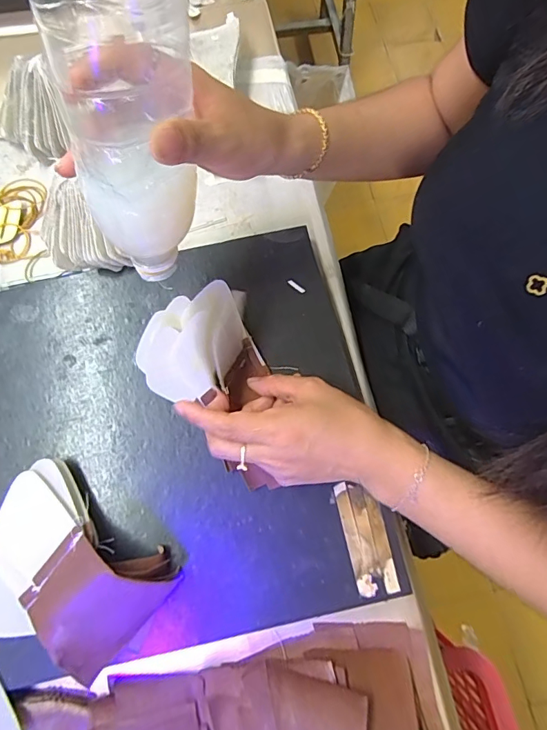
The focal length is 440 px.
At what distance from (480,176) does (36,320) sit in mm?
360

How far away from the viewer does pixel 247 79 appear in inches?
18.17

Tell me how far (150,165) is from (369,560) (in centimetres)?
31.8

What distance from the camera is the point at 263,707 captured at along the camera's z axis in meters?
0.344

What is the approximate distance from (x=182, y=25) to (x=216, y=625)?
0.381 metres

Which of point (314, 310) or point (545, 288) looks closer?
point (545, 288)

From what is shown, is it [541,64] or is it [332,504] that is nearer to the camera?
[541,64]

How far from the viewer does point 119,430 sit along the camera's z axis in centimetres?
37.1

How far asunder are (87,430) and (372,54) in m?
1.619

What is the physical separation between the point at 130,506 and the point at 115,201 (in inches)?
9.64

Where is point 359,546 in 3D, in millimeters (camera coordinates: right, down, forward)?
(61, 127, 369)

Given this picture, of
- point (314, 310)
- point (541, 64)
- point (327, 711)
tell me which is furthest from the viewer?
point (314, 310)

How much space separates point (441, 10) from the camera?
1382 mm

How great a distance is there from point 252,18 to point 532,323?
512 millimetres

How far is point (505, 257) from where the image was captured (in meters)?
0.226

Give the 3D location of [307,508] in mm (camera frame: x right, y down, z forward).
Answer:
(23, 102, 369)

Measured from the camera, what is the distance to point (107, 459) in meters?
0.367

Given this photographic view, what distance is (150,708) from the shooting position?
13.70 inches

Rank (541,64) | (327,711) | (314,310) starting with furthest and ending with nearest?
(314,310) > (327,711) > (541,64)

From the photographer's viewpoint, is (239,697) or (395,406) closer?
(239,697)

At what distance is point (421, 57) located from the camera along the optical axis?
1389mm

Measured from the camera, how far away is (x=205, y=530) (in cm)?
36.2

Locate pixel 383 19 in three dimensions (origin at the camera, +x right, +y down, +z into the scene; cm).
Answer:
(38.7, -123.6, 139.8)
